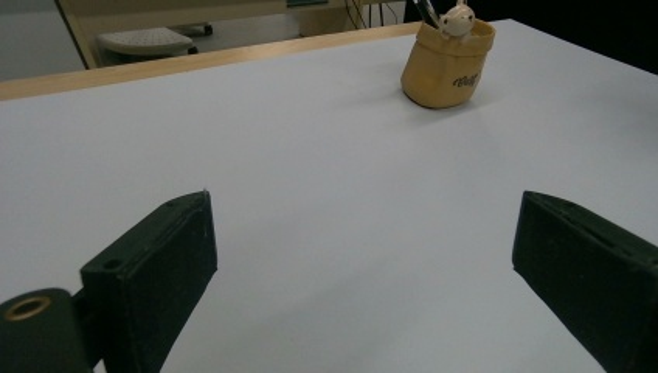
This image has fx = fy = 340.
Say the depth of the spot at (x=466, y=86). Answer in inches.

Maybe 13.9 inches.

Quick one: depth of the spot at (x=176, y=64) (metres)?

Roughly 0.447 metres from the viewpoint.

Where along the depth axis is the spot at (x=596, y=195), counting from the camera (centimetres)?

It's about 28.2 centimetres away.

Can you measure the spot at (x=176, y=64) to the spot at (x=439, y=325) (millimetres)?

That's roughly 442 millimetres.

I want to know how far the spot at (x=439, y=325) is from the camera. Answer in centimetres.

19.0 centimetres.

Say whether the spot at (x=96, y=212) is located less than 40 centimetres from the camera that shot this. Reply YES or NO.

YES

